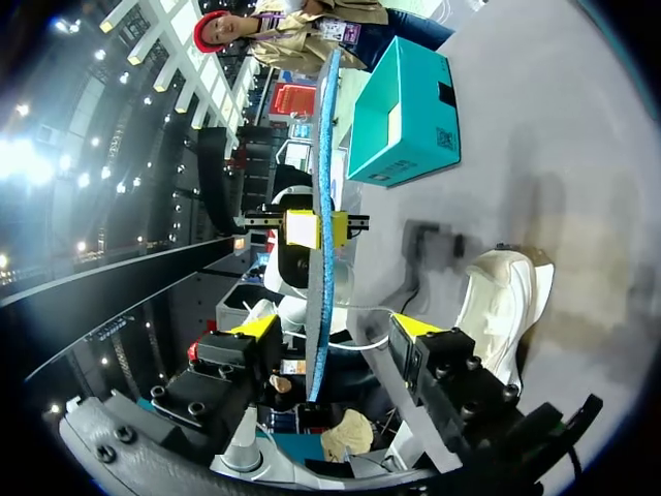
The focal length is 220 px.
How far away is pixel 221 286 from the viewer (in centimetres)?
693.6

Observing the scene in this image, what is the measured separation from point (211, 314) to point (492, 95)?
318.21 inches

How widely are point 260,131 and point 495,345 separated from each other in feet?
27.16

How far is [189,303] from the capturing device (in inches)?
245.19

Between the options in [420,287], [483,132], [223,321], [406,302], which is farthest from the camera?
[223,321]

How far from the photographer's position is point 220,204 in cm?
694.0

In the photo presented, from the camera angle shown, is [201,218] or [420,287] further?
[201,218]

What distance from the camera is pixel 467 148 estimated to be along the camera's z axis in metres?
0.34

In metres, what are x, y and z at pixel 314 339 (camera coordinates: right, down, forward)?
(-0.015, 0.073, 0.146)

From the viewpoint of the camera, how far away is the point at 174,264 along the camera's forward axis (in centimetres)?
602.2

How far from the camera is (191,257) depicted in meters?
6.92

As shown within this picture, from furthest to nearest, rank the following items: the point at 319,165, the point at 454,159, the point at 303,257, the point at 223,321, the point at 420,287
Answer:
the point at 223,321 > the point at 420,287 > the point at 454,159 > the point at 303,257 > the point at 319,165

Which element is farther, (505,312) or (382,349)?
(382,349)

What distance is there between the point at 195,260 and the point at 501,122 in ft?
29.55

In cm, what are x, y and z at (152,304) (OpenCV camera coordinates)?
(-568.2, 206.3, 479.9)

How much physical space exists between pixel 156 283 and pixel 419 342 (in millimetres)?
7823

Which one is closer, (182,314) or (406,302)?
(406,302)

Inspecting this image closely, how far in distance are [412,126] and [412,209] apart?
250mm

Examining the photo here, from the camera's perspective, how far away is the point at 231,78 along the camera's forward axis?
6004 millimetres

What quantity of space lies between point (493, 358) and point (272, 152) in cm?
789.4

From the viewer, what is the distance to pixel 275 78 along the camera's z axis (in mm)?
6627

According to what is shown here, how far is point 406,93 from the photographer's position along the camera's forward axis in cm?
32.7

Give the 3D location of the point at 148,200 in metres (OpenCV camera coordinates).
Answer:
(-5.301, -1.048, 4.459)
